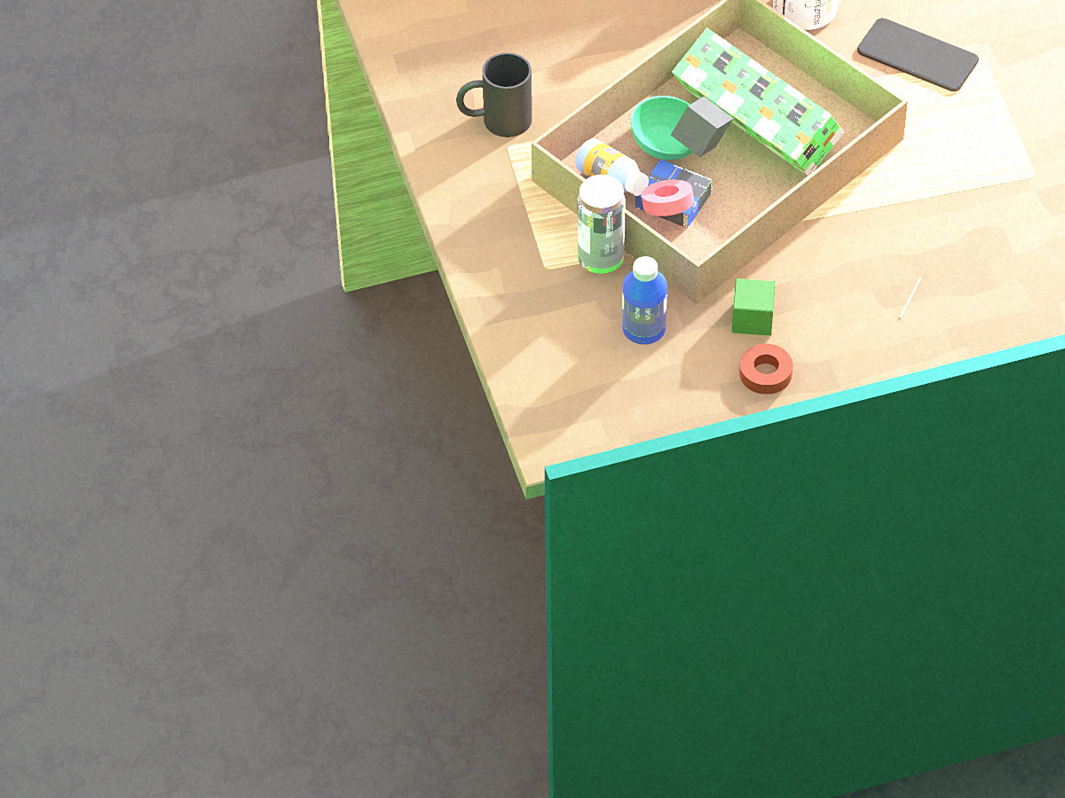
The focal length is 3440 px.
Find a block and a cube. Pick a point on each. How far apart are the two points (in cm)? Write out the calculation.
Block: at (701, 126), depth ≈ 446.1 cm
Cube: at (753, 307), depth ≈ 434.0 cm
Gap across the image ≈ 24.6 cm
Depth gap = 446.1 - 434.0 = 12.1 cm
Straight-line distance = sqrt(gap across the image^2 + depth gap^2) = sqrt(24.6^2 + 12.1^2) = 27.4 cm
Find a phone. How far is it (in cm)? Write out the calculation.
Location: (918, 54)
Edges: (866, 34), (969, 75)
Span in pixels = sqrt((969 - 866)^2 + (75 - 34)^2) = 111 px
Physical span ≈ 15.4 cm
Distance = focal length * physical span / span in pixels = 3440 * 15.4 / 111 = 477.3 cm
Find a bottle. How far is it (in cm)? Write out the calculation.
Location: (644, 302)
Edges: (622, 300), (666, 300)
Span in pixels = 666 - 622 = 44 px
Physical span ≈ 5.5 cm
Distance = focal length * physical span / span in pixels = 3440 * 5.5 / 44 = 430.0 cm
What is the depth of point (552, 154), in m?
4.531
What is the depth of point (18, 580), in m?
5.035
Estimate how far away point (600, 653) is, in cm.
432.5
